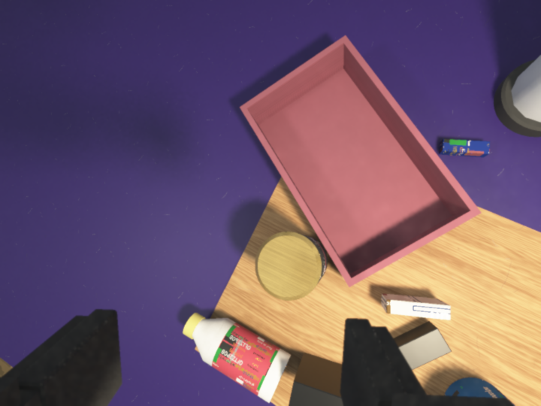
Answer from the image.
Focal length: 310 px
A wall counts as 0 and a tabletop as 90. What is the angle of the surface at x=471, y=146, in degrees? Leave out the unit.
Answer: 90
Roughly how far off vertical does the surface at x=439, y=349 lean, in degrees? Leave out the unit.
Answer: 90
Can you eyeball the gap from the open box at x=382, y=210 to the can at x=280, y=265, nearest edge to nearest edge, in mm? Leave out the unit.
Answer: 5
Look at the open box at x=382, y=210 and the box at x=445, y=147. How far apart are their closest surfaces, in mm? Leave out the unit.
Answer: 27
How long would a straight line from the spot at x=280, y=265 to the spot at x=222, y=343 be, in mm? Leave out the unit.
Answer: 144
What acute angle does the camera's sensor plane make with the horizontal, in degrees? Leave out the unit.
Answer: 15
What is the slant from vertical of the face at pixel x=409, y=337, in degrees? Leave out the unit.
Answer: 1
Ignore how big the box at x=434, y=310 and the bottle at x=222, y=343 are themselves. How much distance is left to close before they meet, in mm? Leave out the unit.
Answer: 125
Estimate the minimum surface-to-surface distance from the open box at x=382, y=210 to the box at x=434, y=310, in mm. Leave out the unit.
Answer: 32
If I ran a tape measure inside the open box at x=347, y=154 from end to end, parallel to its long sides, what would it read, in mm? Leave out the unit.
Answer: 241
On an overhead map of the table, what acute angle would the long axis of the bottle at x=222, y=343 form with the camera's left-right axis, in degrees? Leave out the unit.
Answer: 25
